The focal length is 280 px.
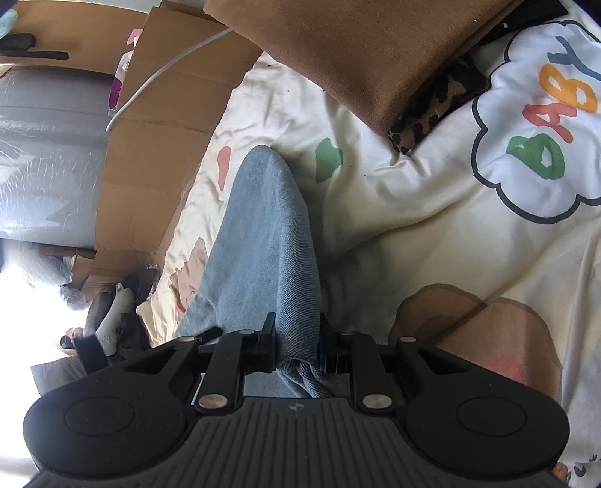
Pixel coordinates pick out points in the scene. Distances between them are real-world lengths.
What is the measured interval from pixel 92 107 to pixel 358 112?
0.717 metres

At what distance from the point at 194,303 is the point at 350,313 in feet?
0.881

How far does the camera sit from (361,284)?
0.217 m

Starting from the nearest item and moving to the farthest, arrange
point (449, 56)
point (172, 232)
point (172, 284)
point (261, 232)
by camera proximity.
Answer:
point (449, 56), point (261, 232), point (172, 284), point (172, 232)

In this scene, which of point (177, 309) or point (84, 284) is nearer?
point (177, 309)

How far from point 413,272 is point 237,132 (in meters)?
0.348

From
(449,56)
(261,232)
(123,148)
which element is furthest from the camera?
(123,148)

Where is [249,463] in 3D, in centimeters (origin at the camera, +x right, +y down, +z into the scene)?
(-1.0, 3.7, 4.0)

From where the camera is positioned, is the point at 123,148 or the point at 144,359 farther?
the point at 123,148

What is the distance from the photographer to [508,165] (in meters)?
0.129

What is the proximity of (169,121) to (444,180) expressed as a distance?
50.3 cm

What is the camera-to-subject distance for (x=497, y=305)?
13.4 cm

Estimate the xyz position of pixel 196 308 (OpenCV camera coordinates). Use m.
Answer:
(-0.158, 0.075, 0.392)

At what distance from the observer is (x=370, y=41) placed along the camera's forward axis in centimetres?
13.7

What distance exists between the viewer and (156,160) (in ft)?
1.748

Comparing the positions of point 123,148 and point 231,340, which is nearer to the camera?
point 231,340

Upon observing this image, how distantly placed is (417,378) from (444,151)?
6.02 inches

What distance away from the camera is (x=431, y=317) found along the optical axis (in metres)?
0.169

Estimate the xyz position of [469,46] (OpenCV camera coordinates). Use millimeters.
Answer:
(107, -135, 117)

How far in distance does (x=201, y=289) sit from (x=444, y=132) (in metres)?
0.350

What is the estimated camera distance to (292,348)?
0.354 feet

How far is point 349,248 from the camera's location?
224 mm

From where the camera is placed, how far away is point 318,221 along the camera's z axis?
25.1 cm
